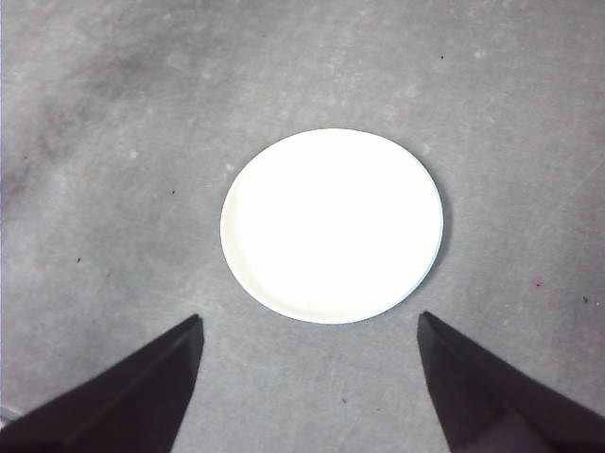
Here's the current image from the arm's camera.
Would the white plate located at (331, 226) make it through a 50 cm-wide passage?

Yep

